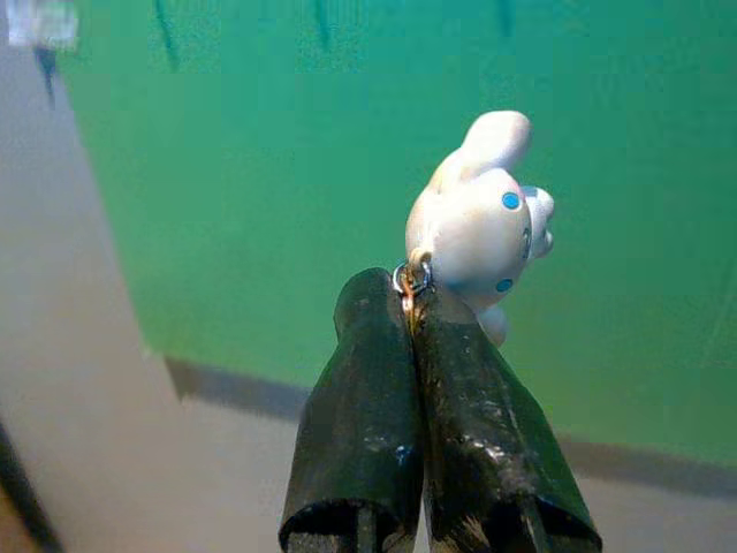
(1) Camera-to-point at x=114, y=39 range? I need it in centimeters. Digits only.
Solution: 29.3
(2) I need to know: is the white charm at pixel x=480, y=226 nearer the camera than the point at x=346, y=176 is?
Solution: Yes
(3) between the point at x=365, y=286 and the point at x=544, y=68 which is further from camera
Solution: point at x=544, y=68
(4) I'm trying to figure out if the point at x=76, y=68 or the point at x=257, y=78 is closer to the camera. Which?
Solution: point at x=257, y=78
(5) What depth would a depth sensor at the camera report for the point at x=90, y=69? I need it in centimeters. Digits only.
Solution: 31.1
